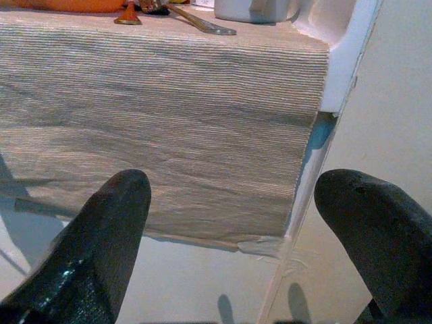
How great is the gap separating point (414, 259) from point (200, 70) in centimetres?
13.5

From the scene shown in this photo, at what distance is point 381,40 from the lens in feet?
0.45

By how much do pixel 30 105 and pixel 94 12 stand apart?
9.6 cm

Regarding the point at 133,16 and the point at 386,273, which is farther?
the point at 133,16

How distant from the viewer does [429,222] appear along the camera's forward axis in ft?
0.21

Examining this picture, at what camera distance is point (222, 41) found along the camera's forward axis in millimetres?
152

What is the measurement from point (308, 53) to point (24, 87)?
0.599ft

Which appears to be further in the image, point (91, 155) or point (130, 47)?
point (91, 155)

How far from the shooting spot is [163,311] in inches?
13.70

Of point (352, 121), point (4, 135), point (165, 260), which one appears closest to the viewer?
point (352, 121)

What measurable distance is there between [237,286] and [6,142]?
25.0 centimetres

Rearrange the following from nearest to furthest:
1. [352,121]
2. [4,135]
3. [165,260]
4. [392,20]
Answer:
[392,20] → [352,121] → [4,135] → [165,260]

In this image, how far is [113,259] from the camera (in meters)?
0.07

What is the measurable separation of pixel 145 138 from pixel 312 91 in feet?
0.37

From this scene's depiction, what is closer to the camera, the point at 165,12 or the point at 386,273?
the point at 386,273

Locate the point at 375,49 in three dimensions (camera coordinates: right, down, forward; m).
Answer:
(0.082, -0.059, 0.139)

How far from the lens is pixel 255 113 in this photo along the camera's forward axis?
0.551 feet

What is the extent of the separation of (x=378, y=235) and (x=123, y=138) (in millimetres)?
168

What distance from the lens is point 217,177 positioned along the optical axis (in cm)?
20.2

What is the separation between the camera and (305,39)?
6.24 inches

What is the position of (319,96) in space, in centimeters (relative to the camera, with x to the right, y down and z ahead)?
(5.9, -3.8, 15.6)

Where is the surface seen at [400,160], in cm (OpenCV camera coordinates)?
(11.6, -0.1, 17.1)

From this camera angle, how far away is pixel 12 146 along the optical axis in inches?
8.34
